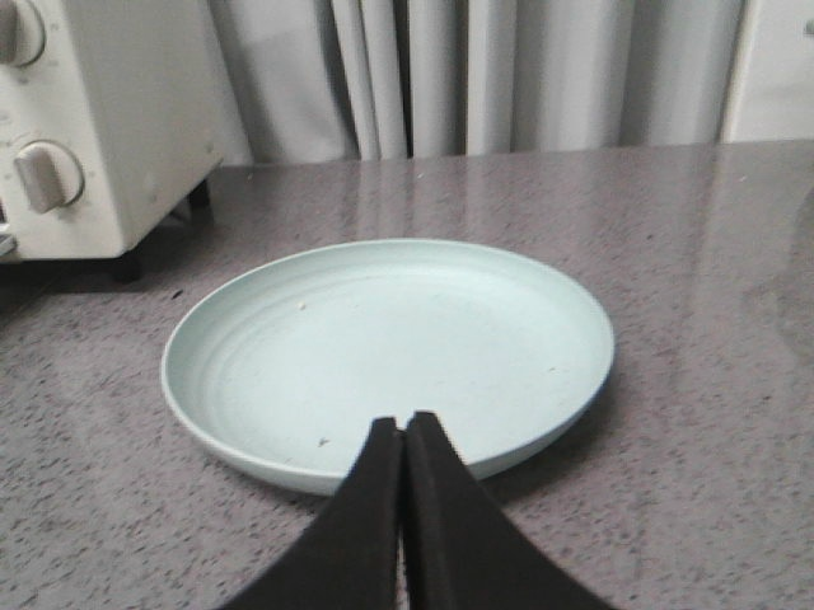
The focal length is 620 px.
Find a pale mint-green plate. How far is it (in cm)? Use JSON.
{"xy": [328, 339], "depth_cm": 32.4}
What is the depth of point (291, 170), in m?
0.619
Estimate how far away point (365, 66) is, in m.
0.619
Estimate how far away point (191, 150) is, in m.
0.467
